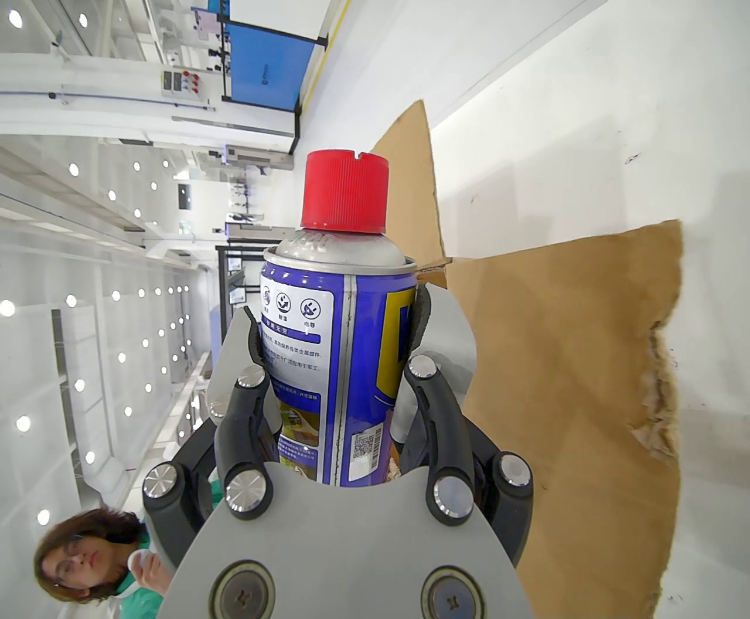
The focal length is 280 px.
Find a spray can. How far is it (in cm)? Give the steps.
Position in the image: (345, 363)
Endpoints: (261, 312), (411, 323)
Span in the image = sqrt((411 - 261)**2 + (323 - 312)**2) = 150 px
Physical span ~ 5.4 cm
Depth = focal length * physical span / span in the image = 280 * 5.4 / 150 = 10.1 cm
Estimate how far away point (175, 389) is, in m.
5.66
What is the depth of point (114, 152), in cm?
459.9
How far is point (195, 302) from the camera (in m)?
6.12
